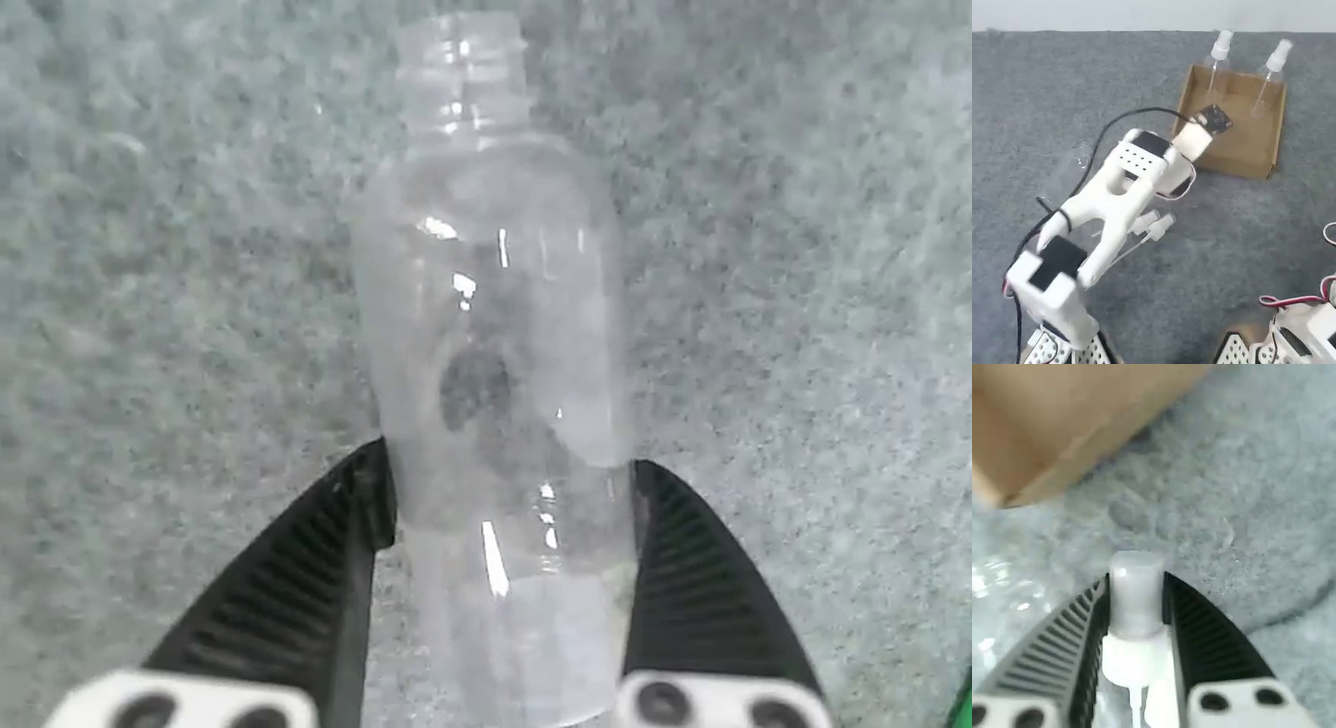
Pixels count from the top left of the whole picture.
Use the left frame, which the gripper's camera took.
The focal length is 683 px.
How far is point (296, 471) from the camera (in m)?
0.13
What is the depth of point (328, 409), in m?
0.13
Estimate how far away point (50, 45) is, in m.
0.10
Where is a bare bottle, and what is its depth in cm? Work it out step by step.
Location: (495, 349)
Opposite edges: (371, 385), (629, 357)
Apparent size = sqrt((629 - 371)^2 + (385 - 357)^2) = 260 px
Real size: about 4.9 cm
Depth = focal length * real size / apparent size = 683 * 4.9 / 260 = 12.9 cm
